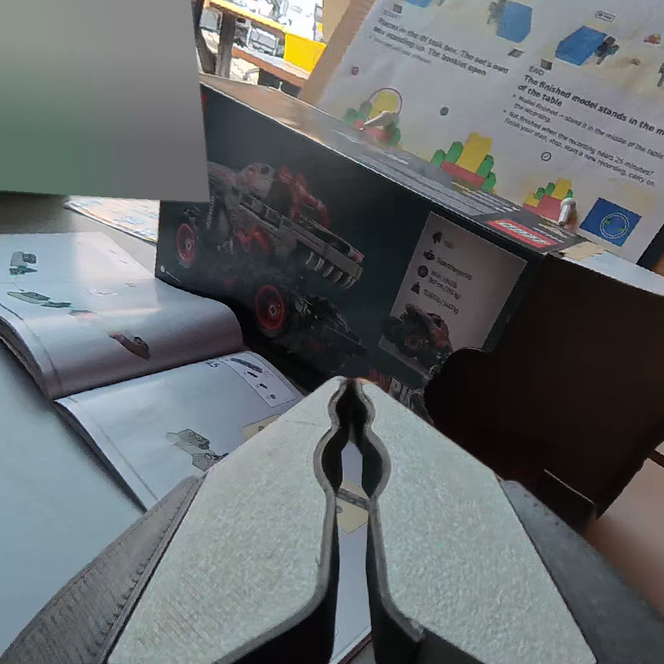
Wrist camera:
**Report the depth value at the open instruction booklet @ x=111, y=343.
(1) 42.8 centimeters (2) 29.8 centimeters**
(2) 29.8 centimeters

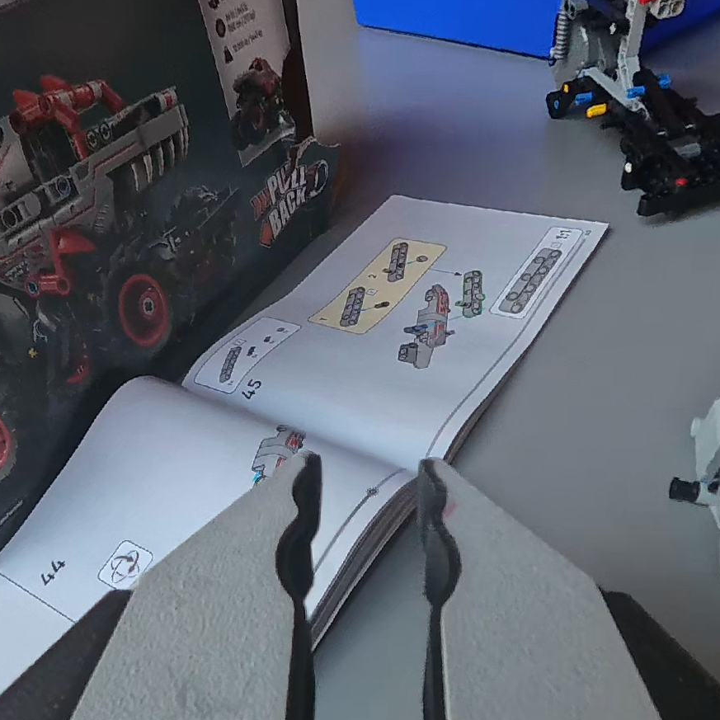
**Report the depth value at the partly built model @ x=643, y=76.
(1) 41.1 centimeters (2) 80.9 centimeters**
(1) 41.1 centimeters

